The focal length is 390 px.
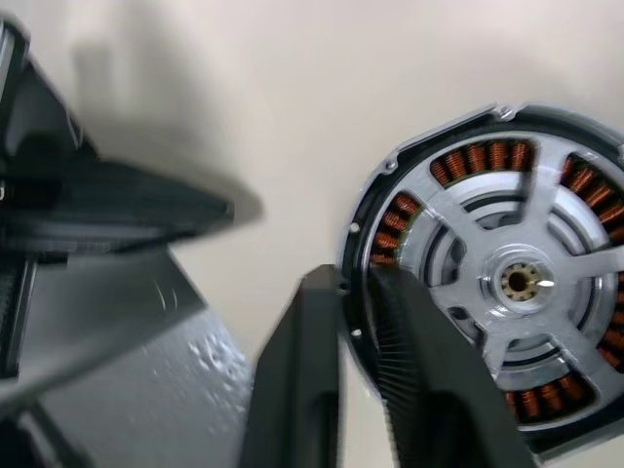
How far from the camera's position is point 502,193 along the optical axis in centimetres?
9.3

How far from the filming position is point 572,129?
0.088 metres

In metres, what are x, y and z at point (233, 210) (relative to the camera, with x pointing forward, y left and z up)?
(0.129, 0.025, 0.009)

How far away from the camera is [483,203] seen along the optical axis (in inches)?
3.71

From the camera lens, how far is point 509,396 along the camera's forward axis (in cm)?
9.1

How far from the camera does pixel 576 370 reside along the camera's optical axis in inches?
3.51

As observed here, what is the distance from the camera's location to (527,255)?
8.9cm

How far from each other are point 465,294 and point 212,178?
0.313 ft

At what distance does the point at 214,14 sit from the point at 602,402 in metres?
0.168

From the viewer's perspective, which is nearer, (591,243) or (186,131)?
(591,243)

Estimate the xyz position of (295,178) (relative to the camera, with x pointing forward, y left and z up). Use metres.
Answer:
(0.136, 0.004, 0.020)

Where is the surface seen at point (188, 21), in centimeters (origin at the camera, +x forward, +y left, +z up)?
(14.6, 4.5, 8.3)

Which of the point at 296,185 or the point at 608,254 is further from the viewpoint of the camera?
the point at 296,185

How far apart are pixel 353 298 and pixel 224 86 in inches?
3.69

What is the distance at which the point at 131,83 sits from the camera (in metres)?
0.149

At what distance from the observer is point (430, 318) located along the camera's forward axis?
0.070 meters

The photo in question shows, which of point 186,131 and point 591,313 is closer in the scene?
point 591,313

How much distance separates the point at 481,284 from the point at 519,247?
12mm

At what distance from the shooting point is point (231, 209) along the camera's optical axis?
0.424 feet

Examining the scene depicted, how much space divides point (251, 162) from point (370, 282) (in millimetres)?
73
